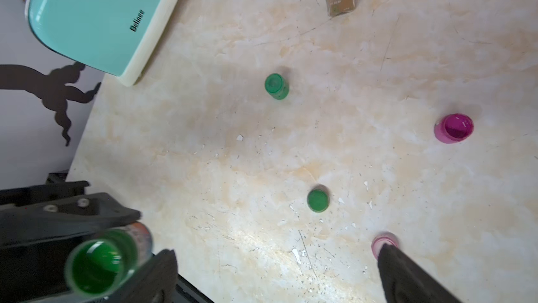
fingertip distance (the lid at <317, 196>): 24.0 cm
the green paint jar at <107, 258> distance along gripper axis: 1.8 cm
